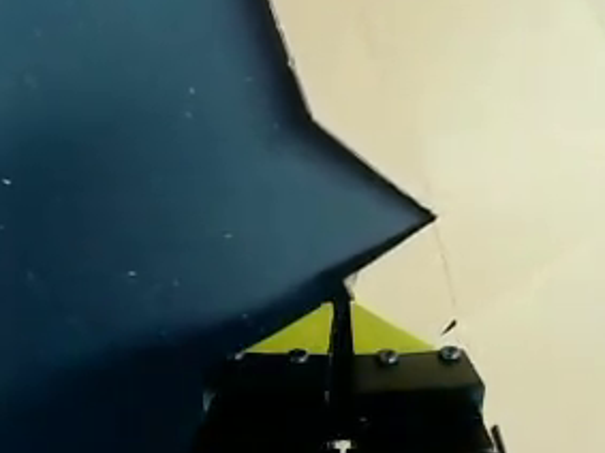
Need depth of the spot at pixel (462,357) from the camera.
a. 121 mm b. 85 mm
b. 85 mm
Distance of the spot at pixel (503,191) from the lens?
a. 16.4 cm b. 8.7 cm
a. 16.4 cm
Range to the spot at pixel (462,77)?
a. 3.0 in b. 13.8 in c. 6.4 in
c. 6.4 in
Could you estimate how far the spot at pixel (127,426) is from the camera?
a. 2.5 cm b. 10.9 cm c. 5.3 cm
b. 10.9 cm
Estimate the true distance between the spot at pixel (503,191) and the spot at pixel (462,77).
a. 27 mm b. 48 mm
b. 48 mm
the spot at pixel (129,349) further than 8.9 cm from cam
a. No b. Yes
b. Yes
